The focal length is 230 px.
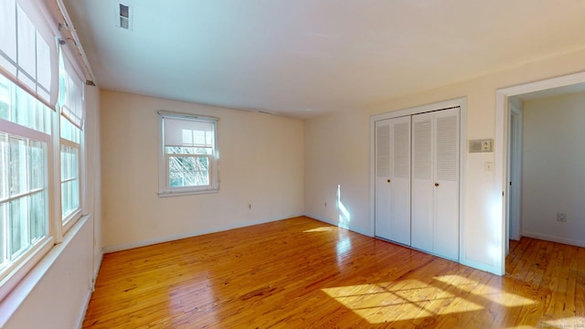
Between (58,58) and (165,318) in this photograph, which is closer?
(58,58)

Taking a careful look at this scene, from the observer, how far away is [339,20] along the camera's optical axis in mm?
1731

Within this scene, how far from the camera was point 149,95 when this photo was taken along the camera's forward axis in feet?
12.0

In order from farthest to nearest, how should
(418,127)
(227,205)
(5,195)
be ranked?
(227,205) > (418,127) > (5,195)

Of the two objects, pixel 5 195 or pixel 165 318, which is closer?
pixel 5 195

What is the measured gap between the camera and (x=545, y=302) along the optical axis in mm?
2150

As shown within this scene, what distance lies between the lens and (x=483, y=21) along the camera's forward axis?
174 cm

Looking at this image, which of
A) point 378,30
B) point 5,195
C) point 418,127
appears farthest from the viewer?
point 418,127

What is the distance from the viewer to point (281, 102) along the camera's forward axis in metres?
4.11

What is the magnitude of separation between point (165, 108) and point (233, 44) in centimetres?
240

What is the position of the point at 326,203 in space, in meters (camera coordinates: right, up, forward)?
(0.75, -0.85, 5.12)

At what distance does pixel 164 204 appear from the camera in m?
3.91

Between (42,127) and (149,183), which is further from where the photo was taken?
(149,183)

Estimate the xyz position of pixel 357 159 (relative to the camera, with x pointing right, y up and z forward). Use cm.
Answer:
(122, 9, 439)

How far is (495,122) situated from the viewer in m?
2.72

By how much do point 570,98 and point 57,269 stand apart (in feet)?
20.3

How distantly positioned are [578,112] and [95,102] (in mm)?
6750

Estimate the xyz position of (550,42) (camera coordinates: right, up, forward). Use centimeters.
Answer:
(228, 108, 208)

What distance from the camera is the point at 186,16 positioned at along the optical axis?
5.57 feet

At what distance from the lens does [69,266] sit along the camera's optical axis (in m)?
1.66

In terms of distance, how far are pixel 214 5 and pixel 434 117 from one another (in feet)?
10.0

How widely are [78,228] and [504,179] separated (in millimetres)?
4292

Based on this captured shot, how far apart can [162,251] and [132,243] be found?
0.55 meters
